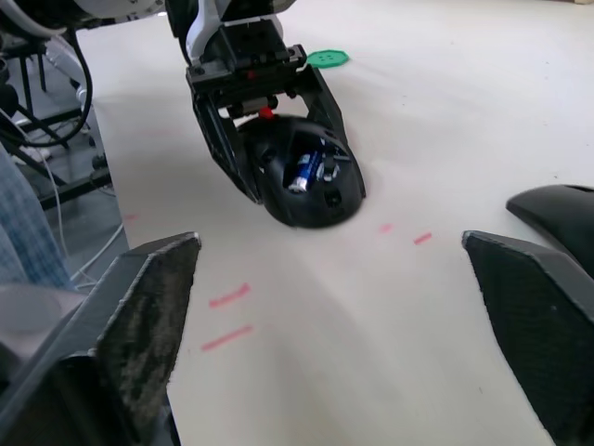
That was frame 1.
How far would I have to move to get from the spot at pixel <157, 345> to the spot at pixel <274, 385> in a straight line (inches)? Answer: 3.3in
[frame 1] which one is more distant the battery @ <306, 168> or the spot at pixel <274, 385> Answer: the battery @ <306, 168>
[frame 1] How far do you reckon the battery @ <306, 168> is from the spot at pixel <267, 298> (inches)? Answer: 2.9in
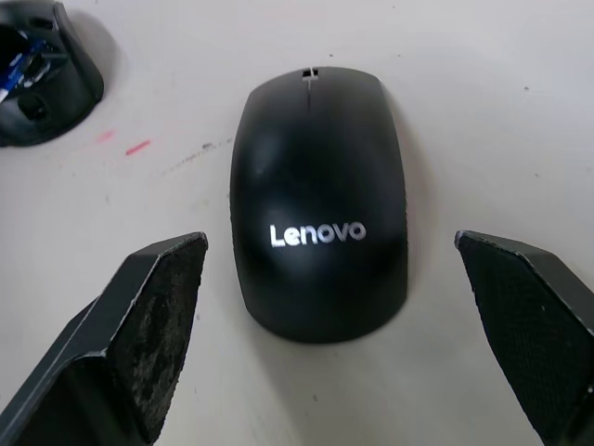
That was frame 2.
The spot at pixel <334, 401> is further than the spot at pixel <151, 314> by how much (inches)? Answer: 1.3in
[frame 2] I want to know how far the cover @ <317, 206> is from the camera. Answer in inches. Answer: 4.1in
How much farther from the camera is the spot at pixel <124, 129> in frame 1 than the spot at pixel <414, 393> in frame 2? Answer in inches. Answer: 9.3in
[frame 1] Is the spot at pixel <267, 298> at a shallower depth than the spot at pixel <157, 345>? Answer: no
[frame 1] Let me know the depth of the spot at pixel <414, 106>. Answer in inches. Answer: 12.2in
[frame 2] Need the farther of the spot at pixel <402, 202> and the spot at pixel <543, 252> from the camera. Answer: the spot at pixel <402, 202>
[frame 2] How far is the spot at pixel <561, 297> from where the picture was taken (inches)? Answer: 2.4in
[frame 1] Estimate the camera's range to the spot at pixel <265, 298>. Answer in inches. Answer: 6.9in
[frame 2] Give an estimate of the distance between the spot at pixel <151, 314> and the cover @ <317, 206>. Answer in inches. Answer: 2.1in
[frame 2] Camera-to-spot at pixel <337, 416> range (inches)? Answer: 3.8in
